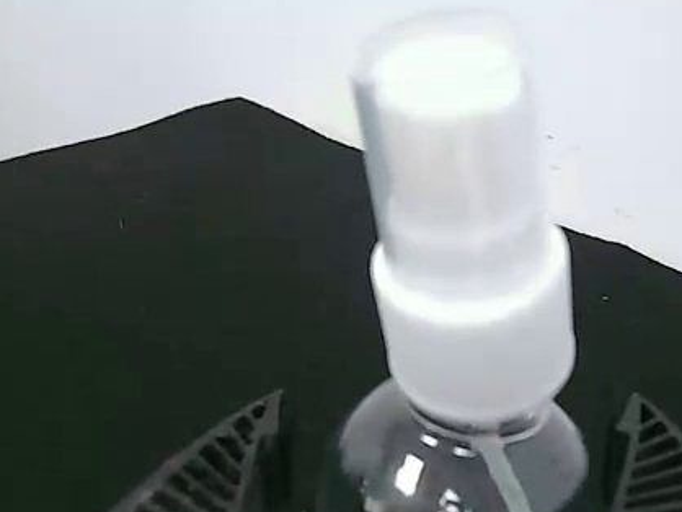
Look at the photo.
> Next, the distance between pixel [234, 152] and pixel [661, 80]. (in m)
Around 0.21 meters
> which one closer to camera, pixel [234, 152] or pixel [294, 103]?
Pixel [234, 152]
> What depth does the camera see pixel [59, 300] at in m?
Around 0.29 meters
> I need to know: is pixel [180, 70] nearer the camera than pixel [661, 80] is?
No
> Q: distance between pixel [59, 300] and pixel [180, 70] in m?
Around 0.30 meters
